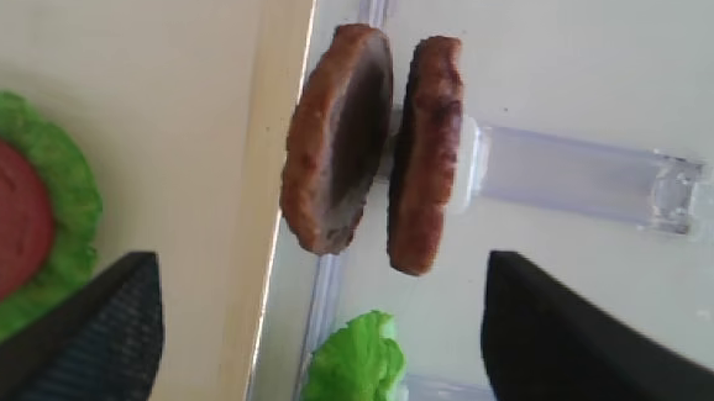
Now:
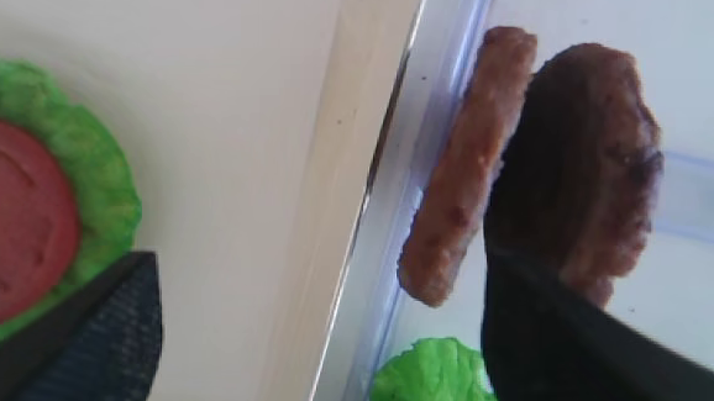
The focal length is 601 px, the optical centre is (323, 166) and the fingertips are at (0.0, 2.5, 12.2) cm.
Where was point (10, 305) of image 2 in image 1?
out of view
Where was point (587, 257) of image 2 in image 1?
[413, 189]
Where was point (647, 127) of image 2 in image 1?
[450, 84]
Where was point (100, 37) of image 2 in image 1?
[71, 72]
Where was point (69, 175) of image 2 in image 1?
[44, 180]
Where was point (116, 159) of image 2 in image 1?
[80, 164]
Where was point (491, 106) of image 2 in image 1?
[326, 76]
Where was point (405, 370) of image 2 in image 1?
[342, 347]
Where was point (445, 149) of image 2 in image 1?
[296, 111]
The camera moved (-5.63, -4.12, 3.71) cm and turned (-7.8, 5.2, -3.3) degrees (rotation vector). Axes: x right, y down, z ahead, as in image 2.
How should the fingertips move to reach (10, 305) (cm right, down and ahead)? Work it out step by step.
Same point in image 1: out of view, so can't triangulate
Estimated depth ≈ 22.3 cm
Right of the camera = (x − centre x) × depth / focal length = (10 − 323) × 22.3 / 601 = -11.6 cm
Down from the camera = (y − centre y) × depth / focal length = (305 − 166) × 22.3 / 601 = 5.2 cm
From the fingertips = (right, down, depth) − fingertips = (-11.6, 5.2, 22.3) − (0.0, 2.5, 12.2) = (-11.6, 2.7, 10.1) cm
Would the fingertips close on that exact spot? no
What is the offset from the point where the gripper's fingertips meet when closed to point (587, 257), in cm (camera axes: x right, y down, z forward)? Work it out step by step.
Same point in image 1: (413, 189)
Lens distortion: small
Corrected for the turn = (413, 189) rotated by (7.8, -5.2, 3.3) degrees = (359, 111)
Disparity in x = 359 − 587 = -228 px
Pixels from centre = 359 − 323 = 36 px
Depth = (focal length × move right − pixels from centre × move ahead) / disparity = (601 × (-5.63) − 36 × 3.71) / (-228) = (-3383.63 − 133.56) / (-228) = -3517.19 / (-228) = 15.4 cm
Right of the camera = (x − centre x) × depth / focal length = (587 − 323) × 15.4 / 601 = 6.8 cm
Down from the camera = (y − centre y) × depth / focal length = (257 − 166) × 15.4 / 601 = 2.3 cm
From the fingertips = (right, down, depth) − fingertips = (6.8, 2.3, 15.4) − (0.0, 2.5, 12.2) = (6.8, -0.2, 3.2) cm
Would the fingertips close on that exact spot? no
